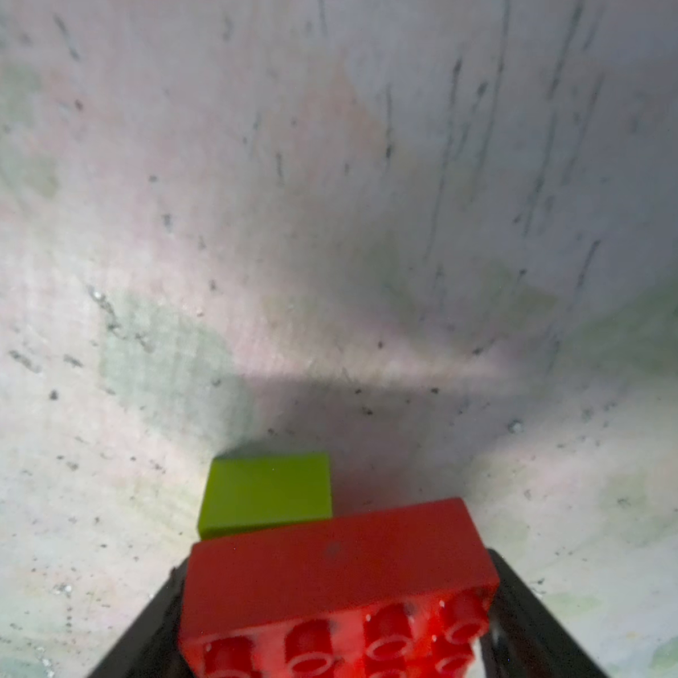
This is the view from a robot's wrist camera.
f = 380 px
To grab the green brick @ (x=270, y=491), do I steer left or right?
For the green brick @ (x=270, y=491), it's left.

